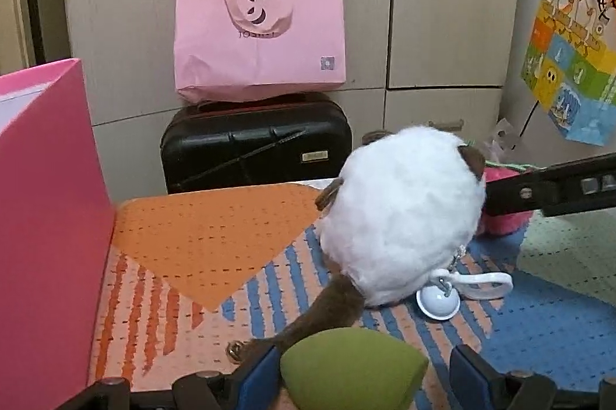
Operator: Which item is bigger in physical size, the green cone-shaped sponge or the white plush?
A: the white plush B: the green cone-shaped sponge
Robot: A
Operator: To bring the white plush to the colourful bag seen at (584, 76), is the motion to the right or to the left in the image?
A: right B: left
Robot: A
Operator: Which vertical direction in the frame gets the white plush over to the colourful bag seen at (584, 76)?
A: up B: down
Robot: A
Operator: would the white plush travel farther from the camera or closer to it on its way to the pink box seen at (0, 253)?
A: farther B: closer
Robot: B
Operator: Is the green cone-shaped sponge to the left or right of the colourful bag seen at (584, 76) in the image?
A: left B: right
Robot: A
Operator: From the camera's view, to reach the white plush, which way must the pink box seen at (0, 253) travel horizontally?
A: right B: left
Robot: A
